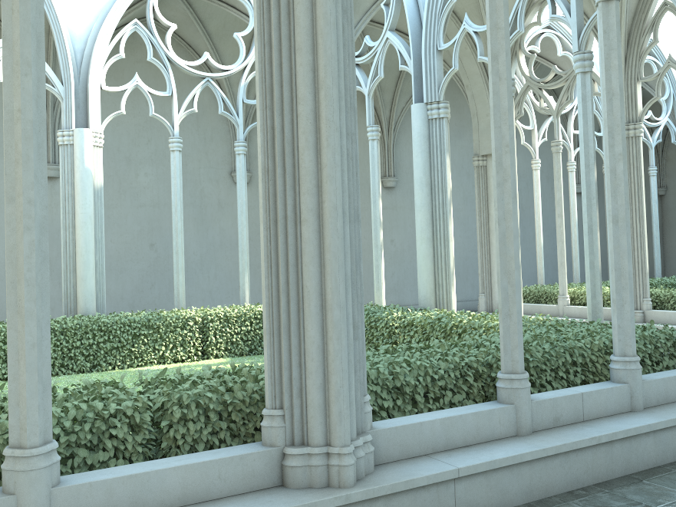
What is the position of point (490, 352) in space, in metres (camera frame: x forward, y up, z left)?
(5.57, -0.81, -1.24)

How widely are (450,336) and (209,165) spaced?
10208 millimetres

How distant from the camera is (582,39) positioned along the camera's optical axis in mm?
7985

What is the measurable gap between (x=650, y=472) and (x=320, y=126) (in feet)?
12.0

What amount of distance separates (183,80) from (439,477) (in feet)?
47.8

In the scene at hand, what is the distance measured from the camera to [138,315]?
36.9 feet

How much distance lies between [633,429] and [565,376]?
0.79 metres

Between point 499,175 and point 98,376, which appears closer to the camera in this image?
point 499,175

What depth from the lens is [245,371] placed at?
4624 mm

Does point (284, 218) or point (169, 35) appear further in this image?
point (169, 35)

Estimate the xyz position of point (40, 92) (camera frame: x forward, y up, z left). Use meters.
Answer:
(3.52, 0.84, 1.55)

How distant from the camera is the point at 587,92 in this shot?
26.3 feet

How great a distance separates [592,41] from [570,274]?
11.5m

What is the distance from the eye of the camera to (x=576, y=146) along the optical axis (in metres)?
23.6

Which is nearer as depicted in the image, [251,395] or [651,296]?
[251,395]

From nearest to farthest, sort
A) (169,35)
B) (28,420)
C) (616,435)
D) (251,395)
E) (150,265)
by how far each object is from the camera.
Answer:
(28,420) → (251,395) → (616,435) → (169,35) → (150,265)

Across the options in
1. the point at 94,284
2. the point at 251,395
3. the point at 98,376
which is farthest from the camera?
the point at 94,284

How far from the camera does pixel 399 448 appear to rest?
4.51 m

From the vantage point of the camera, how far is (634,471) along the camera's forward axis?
5211 millimetres

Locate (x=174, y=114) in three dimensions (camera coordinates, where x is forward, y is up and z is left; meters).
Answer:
(12.47, 2.56, 3.01)

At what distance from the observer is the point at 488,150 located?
15.8m

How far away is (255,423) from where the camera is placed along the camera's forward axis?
177 inches

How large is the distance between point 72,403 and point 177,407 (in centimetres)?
64
